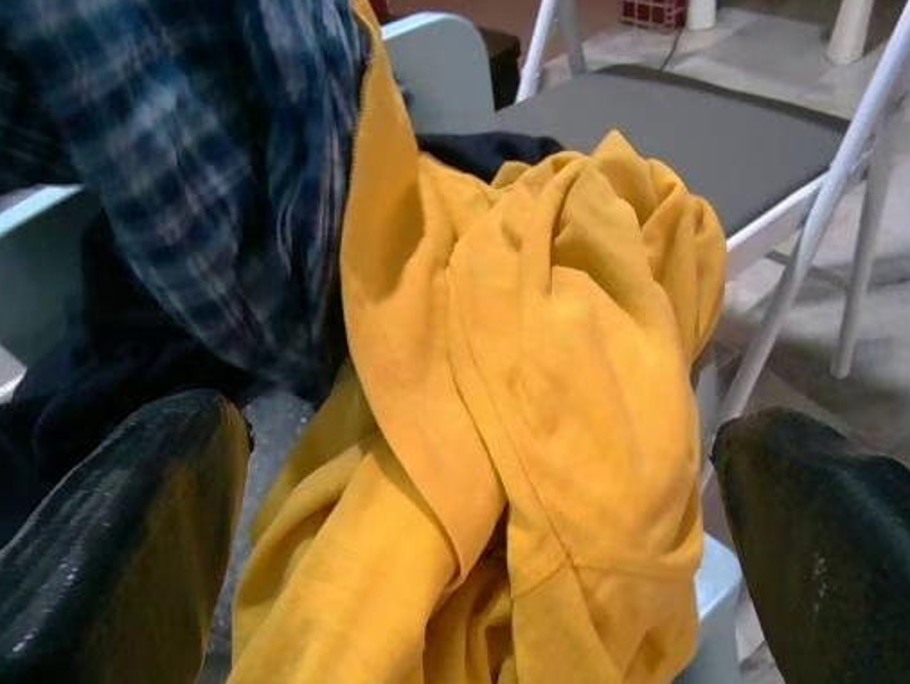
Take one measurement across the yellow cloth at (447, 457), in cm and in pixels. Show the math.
Physical size ≈ 13.6 cm
Edges: (309, 432), (698, 503)
Apparent size = √((698 - 309)² + (503 - 432)²) = 395 px
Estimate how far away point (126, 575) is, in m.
0.07
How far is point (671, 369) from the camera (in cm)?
25.6
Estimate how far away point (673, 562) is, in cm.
23.8
